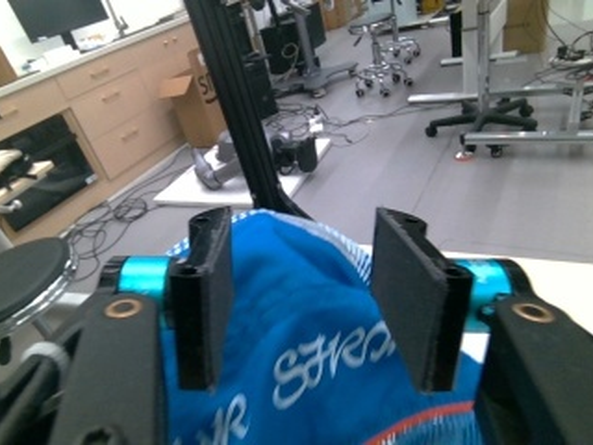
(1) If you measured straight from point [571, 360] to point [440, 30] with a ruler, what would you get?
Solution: approx. 14.4 ft
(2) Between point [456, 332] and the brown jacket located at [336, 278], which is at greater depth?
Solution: I can't tell, because I don't see any brown jacket.
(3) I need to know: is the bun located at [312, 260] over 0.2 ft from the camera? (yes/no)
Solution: I'd need a view that shows the bun, and this one doesn't.
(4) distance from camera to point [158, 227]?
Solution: approx. 6.8 ft
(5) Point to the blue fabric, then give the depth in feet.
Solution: [308, 325], 0.4 ft
